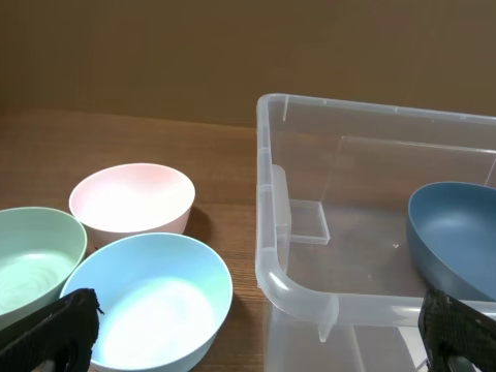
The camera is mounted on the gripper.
How far to go forward till I'm level with the container seen at <350, 154>?
a) 29.9 cm b) 155.8 cm c) 89.8 cm d) 51.8 cm

a

How much does the wrist need to advance for the fingertips to be even with the green bowl seen at <6, 257>?
a) 16.8 cm b) 37.8 cm c) 25.2 cm d) 56.6 cm

a

Would you say the light blue bowl seen at <158, 275> is left or right of the gripper?
a) left b) right

a

